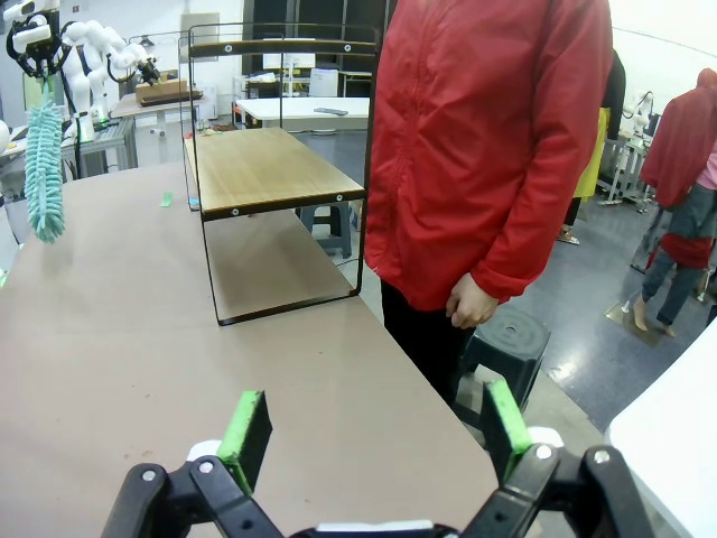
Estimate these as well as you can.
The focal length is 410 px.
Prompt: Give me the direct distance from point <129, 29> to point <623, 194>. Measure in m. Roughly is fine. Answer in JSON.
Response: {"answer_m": 6.9}

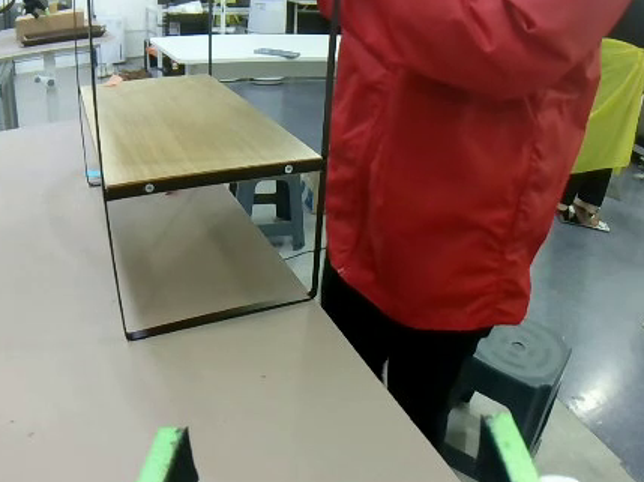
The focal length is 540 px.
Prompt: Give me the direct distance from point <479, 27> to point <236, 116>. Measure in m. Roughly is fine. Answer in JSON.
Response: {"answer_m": 0.3}

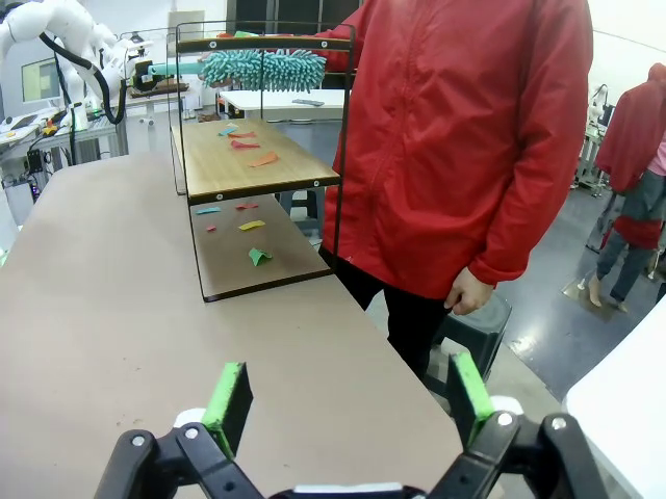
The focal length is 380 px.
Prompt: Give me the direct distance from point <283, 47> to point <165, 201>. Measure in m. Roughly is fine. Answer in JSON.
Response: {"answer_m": 0.5}

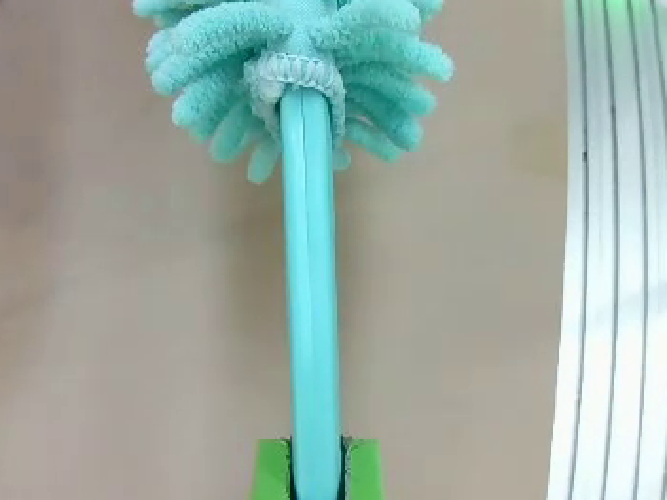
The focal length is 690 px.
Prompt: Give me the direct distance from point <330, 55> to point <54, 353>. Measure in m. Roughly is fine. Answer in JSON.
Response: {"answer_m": 0.3}

